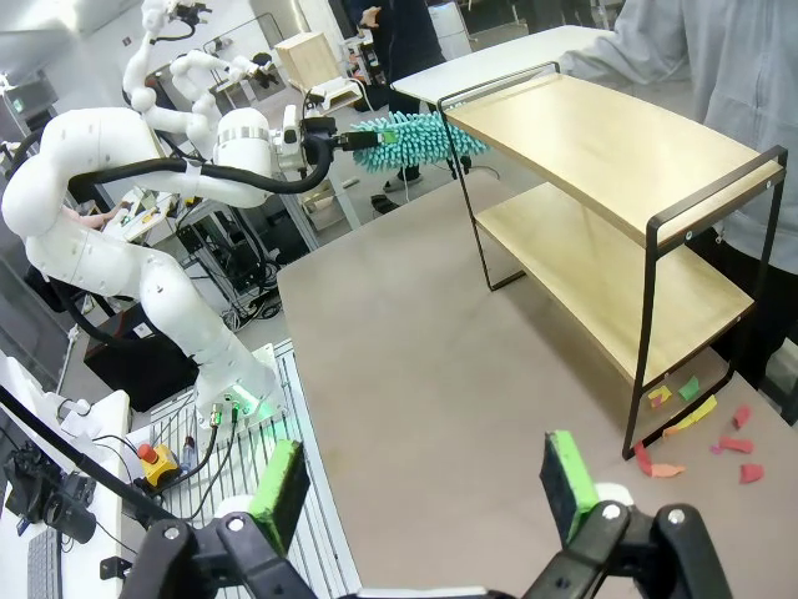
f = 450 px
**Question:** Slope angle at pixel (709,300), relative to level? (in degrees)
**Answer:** 0

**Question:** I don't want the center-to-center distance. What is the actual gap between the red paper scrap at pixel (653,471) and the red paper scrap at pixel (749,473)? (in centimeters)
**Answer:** 8

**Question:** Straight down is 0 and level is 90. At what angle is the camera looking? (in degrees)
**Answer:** 50

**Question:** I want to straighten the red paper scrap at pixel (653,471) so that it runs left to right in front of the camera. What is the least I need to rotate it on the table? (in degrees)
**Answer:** 45

